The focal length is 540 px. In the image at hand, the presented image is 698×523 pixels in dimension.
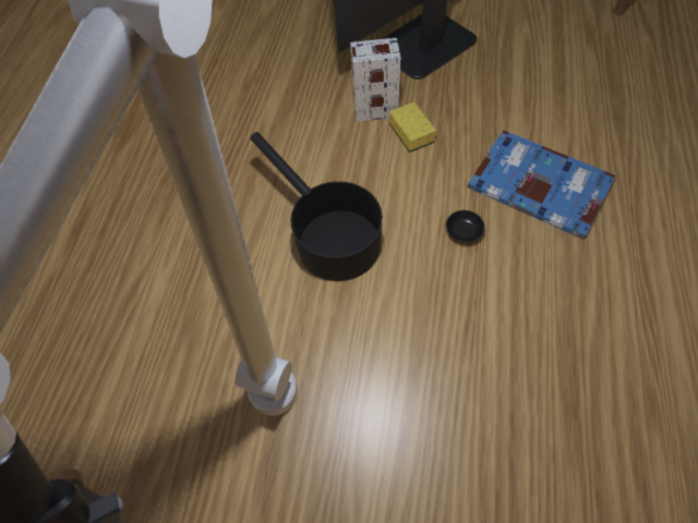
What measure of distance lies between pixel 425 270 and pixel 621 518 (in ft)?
1.655

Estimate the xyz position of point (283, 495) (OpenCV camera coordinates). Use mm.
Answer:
(-104, 368, 849)

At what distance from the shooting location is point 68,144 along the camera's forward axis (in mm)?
342

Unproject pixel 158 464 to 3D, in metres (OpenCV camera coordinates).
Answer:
(-0.310, 0.332, 0.881)

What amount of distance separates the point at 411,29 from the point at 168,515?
3.949 feet

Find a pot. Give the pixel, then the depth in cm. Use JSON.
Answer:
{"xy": [332, 223], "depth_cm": 109.6}

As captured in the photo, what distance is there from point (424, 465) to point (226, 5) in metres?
1.276

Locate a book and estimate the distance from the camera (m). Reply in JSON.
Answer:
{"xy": [542, 183], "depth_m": 1.108}

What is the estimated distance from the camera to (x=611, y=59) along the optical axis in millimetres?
1301

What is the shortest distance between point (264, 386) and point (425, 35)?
92.6 centimetres

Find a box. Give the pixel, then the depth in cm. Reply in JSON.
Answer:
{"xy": [375, 77], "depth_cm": 113.2}

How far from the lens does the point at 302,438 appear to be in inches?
35.07

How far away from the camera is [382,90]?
3.820 feet

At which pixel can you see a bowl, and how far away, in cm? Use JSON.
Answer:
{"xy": [465, 226], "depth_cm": 107.8}

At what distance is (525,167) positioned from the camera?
1131 mm

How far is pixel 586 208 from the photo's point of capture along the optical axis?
1.072m

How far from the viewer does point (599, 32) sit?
1351mm

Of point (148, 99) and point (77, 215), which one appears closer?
point (148, 99)

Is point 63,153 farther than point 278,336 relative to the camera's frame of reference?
No

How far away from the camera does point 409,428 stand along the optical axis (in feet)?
2.922
